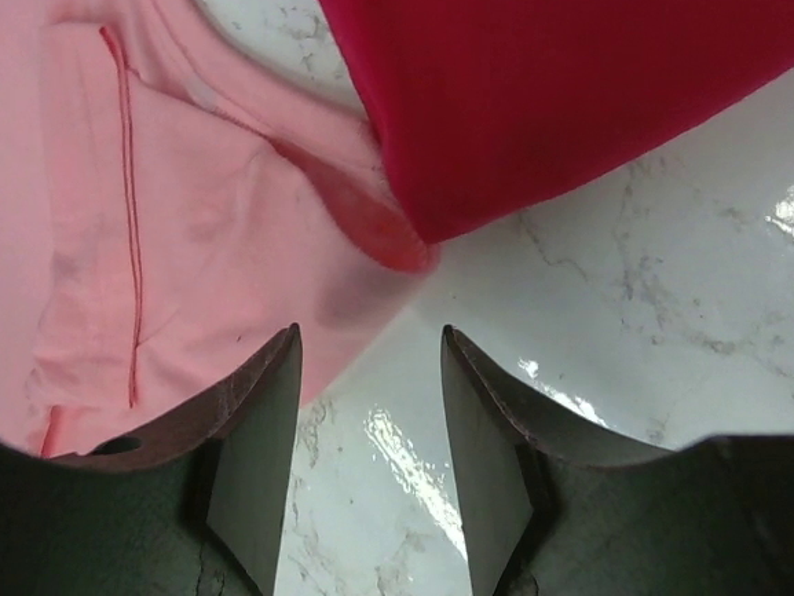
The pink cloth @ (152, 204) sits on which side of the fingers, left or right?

From what I can see, left.

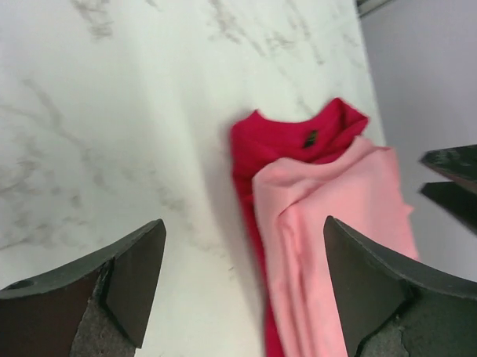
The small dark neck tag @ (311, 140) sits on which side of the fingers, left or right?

From what I can see, right.

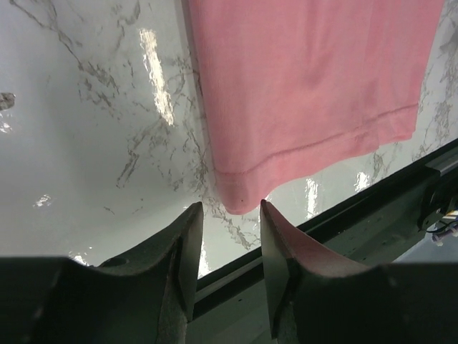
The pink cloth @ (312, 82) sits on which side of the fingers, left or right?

From what I can see, right.

